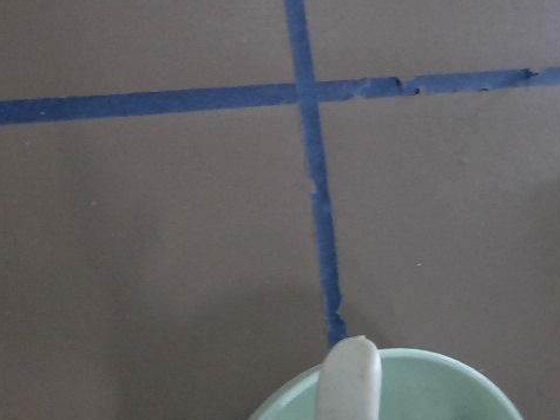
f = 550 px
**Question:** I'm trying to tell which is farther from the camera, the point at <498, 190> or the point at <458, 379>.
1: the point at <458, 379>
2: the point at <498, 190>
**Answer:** 2

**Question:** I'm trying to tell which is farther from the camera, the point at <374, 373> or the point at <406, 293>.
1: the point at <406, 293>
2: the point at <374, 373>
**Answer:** 1

